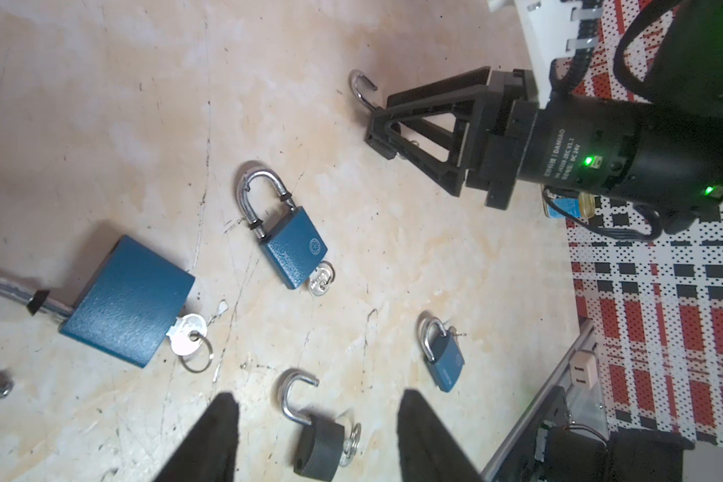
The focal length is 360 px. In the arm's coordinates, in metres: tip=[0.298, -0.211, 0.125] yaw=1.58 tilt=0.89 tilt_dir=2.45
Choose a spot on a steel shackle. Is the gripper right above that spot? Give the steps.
Steel shackle: at (294, 375)
Spot straight below the gripper: (177, 351)
Error right in the picture: about 0.076 m
Error up in the picture: about -0.023 m
Picture right, in the arm's axes = (cos(yaw), sin(yaw)) = (cos(1.58), sin(1.58)) = (-0.009, 1.000)
Picture up, in the arm's axes = (-sin(yaw), cos(yaw)) = (-1.000, -0.009)
Move = error right * picture right + error up * picture up = 0.076 * (-0.009, 1.000) + (-0.023) * (-1.000, -0.009) = (0.022, 0.076) m
Goal = tip + move = (0.298, -0.211) + (0.022, 0.076) = (0.320, -0.135) m
Distance to move = sqrt(0.022^2 + 0.076^2) = 0.079 m
Lined up (within 0.02 m)? 0.079 >= 0.02, so no
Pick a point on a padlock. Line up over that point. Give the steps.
Padlock: at (294, 248)
Spot straight below the gripper: (177, 351)
Error right in the picture: about 0.064 m
Error up in the picture: about 0.050 m
Picture right, in the arm's axes = (cos(yaw), sin(yaw)) = (cos(1.58), sin(1.58)) = (-0.009, 1.000)
Picture up, in the arm's axes = (-sin(yaw), cos(yaw)) = (-1.000, -0.009)
Move = error right * picture right + error up * picture up = 0.064 * (-0.009, 1.000) + 0.050 * (-1.000, -0.009) = (-0.051, 0.064) m
Goal = tip + move = (0.298, -0.211) + (-0.051, 0.064) = (0.247, -0.147) m
Distance to move = sqrt((-0.051)^2 + 0.064^2) = 0.082 m
Lined up to begin with (within 0.02 m)? 0.082 >= 0.02, so no
